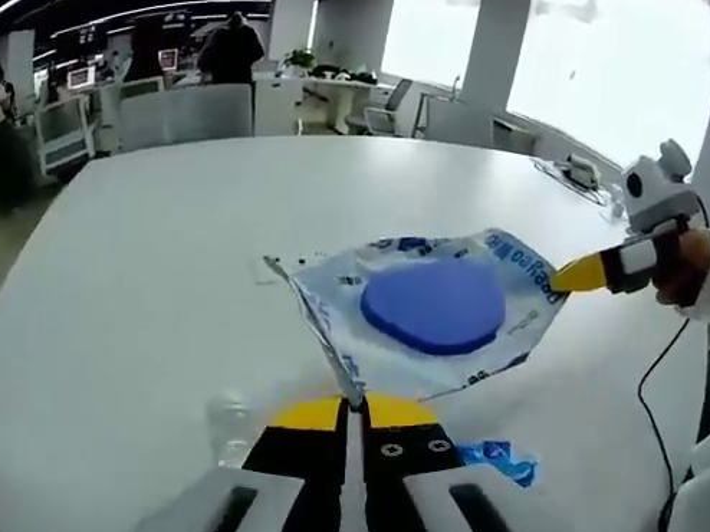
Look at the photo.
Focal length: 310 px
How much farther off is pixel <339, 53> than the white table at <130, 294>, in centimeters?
425.5

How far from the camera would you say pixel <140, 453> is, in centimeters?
16.4

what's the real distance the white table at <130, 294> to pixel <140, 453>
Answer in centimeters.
19.6

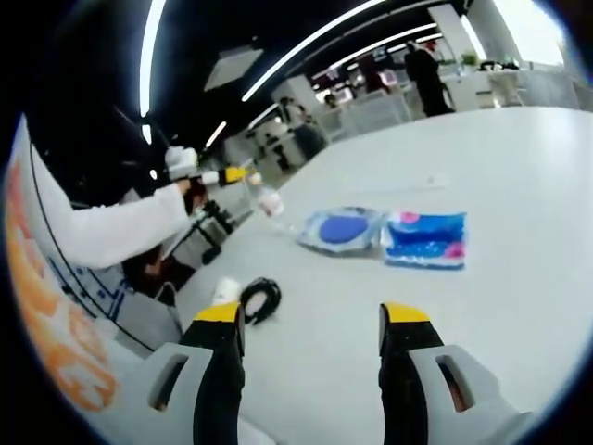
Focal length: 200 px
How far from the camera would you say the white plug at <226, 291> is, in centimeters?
35.5

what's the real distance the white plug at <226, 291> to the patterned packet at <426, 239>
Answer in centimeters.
37.4

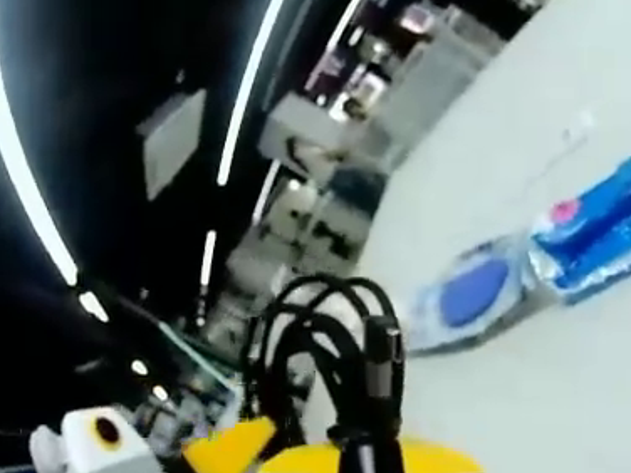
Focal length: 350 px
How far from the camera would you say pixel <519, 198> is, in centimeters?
38.0

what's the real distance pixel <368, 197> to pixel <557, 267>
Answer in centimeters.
366.0

